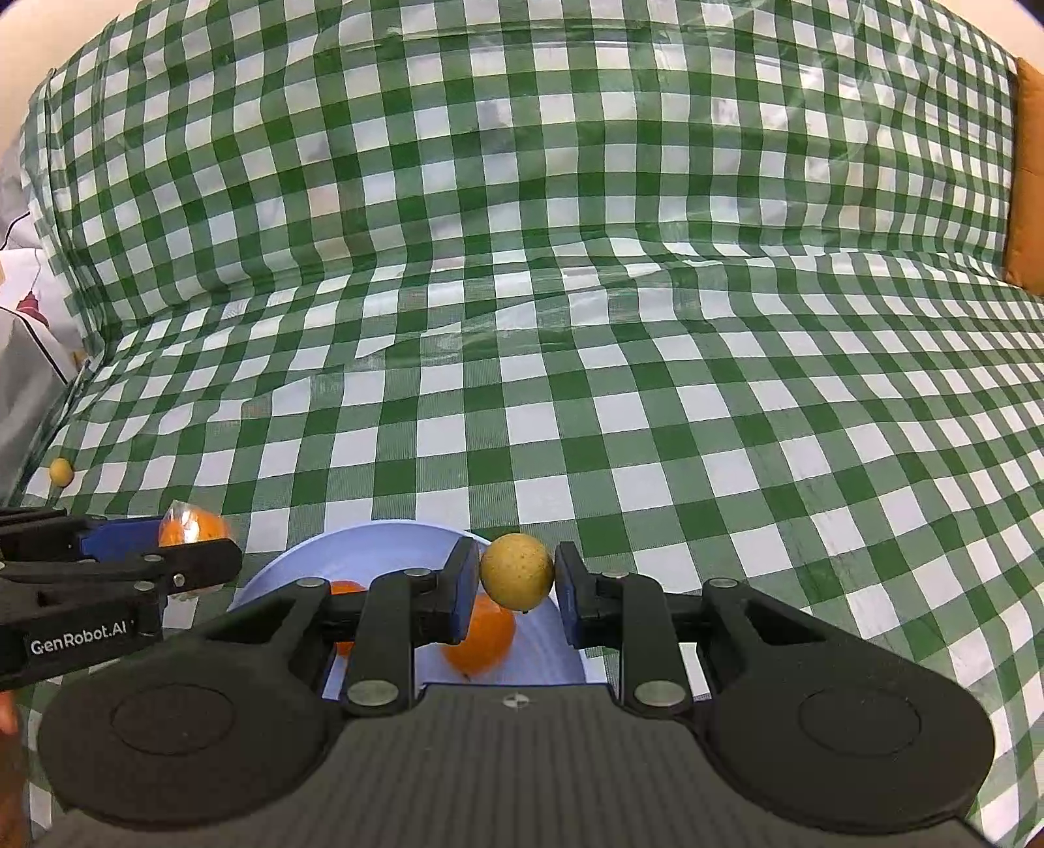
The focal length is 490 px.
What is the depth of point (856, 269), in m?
0.434
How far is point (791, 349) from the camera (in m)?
0.370
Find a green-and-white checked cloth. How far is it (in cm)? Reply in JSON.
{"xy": [654, 284], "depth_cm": 40.9}
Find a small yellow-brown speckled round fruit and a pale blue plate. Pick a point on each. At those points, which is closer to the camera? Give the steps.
Small yellow-brown speckled round fruit: at (516, 569), depth: about 13.0 cm
Pale blue plate: at (360, 552), depth: about 25.9 cm
Depths: 13.0 < 25.9
Closer: small yellow-brown speckled round fruit
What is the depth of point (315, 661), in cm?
7.3
